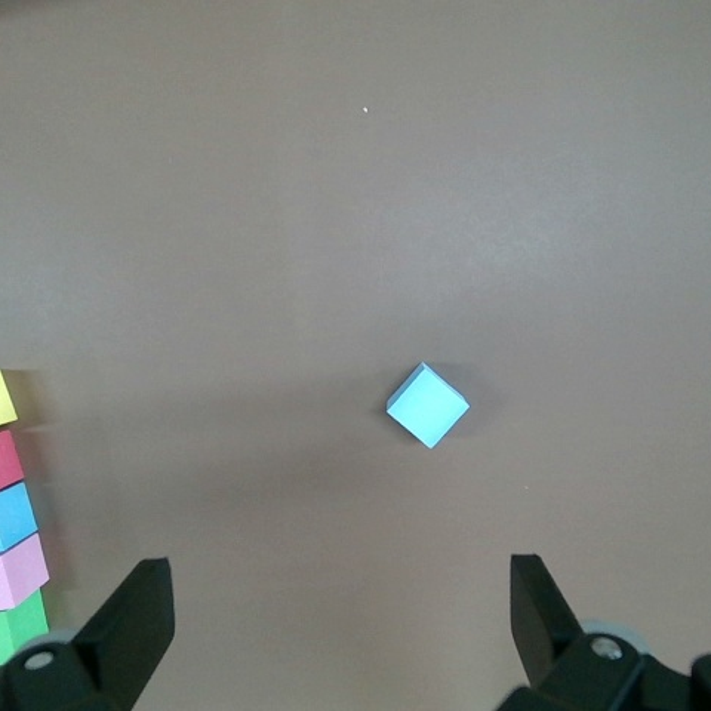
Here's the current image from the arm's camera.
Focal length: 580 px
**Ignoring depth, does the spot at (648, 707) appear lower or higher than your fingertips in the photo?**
Lower

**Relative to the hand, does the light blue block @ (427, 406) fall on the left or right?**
Right

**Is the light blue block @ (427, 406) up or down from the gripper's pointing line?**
Down

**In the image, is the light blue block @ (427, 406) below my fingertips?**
No

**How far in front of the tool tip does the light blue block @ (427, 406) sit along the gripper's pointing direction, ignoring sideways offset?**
41.6 centimetres

